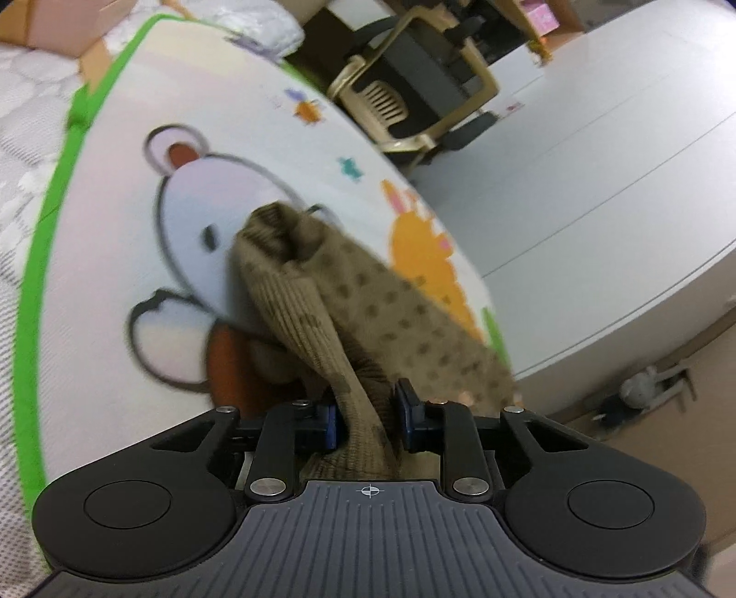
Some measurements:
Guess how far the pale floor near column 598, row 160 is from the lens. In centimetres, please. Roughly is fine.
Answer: Close to 94 centimetres.
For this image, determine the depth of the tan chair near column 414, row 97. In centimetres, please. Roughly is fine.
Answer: Close to 117 centimetres.
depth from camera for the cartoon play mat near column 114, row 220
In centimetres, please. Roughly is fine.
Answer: It's 15 centimetres away.
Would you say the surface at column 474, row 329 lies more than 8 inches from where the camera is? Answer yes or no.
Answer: Yes.
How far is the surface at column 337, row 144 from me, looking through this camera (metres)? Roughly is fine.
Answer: I'd say 0.44 metres.
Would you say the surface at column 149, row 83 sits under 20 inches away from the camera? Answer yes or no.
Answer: Yes.
